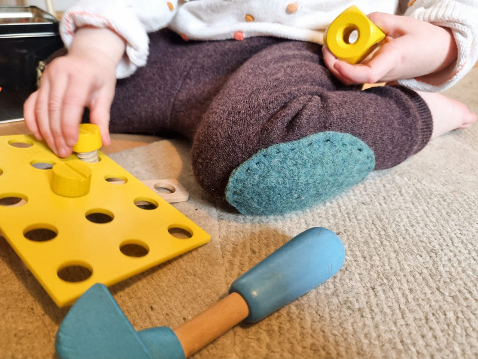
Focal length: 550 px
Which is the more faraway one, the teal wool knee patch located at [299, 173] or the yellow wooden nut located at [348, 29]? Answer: the yellow wooden nut
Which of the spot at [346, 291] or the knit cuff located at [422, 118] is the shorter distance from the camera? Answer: the spot at [346, 291]
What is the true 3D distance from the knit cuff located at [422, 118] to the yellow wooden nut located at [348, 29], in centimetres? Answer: 12.2 cm
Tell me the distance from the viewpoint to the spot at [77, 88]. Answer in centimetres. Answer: 49.0 cm
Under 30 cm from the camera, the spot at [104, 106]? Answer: no
